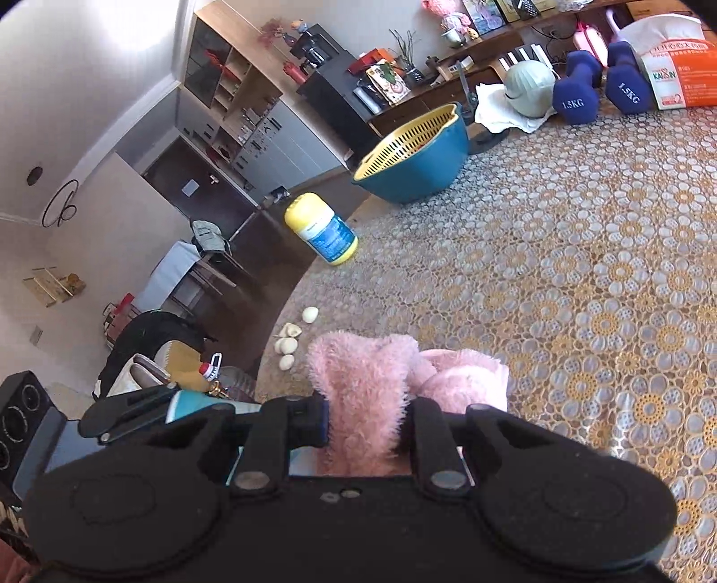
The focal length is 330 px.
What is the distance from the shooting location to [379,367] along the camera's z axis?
108 millimetres

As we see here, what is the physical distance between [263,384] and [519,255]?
13.53 inches

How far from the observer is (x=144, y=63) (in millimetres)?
2383

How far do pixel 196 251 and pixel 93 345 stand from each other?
1.50 meters

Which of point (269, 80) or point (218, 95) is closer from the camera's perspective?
point (269, 80)

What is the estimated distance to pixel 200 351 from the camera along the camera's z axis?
4.805 feet

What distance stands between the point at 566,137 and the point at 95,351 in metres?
3.70

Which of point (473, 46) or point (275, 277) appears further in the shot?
point (275, 277)

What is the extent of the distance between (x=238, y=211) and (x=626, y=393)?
534.5 cm

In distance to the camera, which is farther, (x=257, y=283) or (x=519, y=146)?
(x=257, y=283)

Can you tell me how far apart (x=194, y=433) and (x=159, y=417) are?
0.12m

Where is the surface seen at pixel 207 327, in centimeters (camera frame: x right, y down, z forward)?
(-138.4, 20.4, 298.7)

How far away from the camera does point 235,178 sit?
479.1 cm

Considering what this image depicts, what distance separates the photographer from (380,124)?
7.114ft

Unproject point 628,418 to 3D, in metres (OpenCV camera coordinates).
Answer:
(0.146, 0.060, 0.124)

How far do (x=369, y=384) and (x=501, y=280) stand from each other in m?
0.20

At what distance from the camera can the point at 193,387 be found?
3.219ft

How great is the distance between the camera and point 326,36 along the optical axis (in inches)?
76.10

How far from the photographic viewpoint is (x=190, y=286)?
3.91 meters

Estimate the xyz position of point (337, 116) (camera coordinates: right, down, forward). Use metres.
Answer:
(-0.117, -1.503, 2.351)

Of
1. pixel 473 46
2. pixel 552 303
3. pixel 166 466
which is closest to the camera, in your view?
pixel 166 466

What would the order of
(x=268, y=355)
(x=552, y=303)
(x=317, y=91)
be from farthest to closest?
(x=317, y=91) > (x=268, y=355) > (x=552, y=303)

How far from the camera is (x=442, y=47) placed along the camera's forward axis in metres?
1.57
